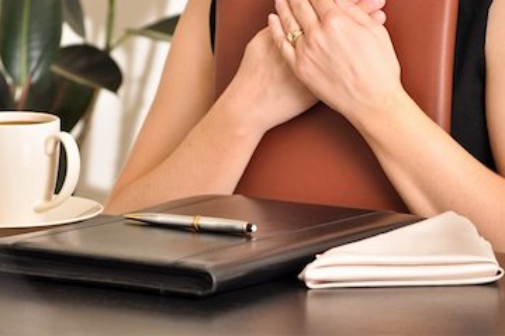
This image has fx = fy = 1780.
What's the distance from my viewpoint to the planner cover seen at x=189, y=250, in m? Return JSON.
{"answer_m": 1.297}
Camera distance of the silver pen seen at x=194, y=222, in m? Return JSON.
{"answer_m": 1.369}
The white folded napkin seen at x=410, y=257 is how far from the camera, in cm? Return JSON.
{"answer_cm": 131.4}
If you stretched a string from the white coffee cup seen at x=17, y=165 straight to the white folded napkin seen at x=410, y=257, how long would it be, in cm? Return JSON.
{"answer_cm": 37.2}
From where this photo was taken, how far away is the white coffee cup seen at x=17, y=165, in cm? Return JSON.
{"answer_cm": 151.0}
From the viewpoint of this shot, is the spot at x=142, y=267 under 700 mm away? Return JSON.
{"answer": false}
